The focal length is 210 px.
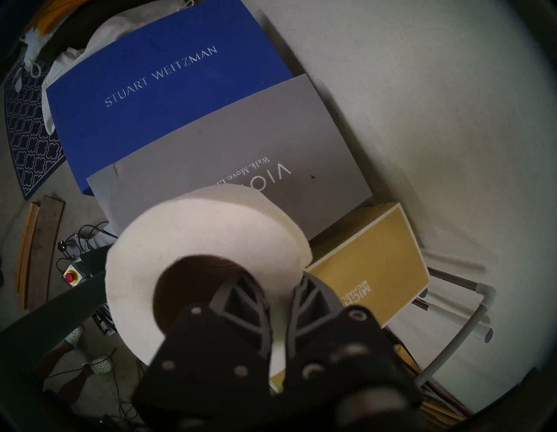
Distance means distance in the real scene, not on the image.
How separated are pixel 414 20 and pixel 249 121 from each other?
0.635 feet

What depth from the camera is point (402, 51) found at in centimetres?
18.8

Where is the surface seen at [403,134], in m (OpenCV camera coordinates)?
(0.172, -0.103, 0.267)

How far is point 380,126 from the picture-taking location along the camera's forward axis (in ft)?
0.961

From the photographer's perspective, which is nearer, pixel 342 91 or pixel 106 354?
pixel 342 91

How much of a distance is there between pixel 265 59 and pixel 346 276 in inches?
11.84

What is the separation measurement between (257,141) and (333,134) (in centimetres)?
9.8

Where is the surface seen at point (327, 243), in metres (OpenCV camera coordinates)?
(0.071, 0.044, 0.286)

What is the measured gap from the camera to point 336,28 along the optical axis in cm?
23.4

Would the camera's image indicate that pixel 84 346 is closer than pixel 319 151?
No

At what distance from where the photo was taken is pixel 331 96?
341mm

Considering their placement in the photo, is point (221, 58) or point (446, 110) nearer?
point (446, 110)

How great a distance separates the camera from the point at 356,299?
27.1 cm

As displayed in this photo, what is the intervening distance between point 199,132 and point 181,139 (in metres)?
0.020

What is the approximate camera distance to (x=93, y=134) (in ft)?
0.686

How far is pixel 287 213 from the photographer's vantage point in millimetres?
238

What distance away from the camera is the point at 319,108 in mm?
253

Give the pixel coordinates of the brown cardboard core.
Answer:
[192,271]
